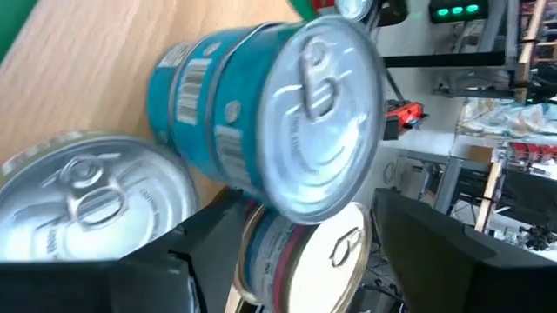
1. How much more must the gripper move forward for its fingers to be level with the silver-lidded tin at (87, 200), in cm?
0.7 cm
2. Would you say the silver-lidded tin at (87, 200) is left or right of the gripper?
left
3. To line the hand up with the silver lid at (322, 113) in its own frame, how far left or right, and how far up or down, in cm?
right: 0.8 cm; up: 3.1 cm
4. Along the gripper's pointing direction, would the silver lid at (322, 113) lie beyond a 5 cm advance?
no
